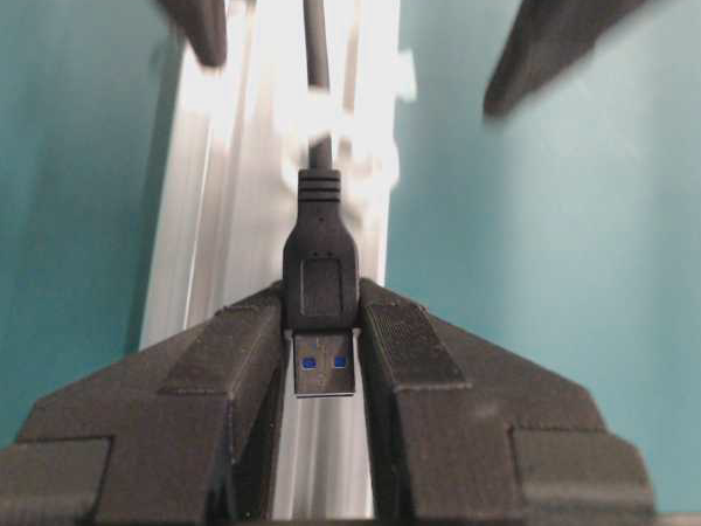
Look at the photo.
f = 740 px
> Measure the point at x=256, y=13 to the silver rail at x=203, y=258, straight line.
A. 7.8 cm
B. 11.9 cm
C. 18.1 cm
A. 7.8 cm
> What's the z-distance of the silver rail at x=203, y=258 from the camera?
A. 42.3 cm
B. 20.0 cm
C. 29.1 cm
B. 20.0 cm
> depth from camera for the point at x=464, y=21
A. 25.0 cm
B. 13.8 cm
A. 25.0 cm
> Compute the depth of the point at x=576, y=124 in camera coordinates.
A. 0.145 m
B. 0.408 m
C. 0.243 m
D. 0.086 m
C. 0.243 m
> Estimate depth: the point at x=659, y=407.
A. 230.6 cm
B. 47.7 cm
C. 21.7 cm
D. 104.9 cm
C. 21.7 cm
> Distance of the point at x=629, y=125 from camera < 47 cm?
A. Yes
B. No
A. Yes
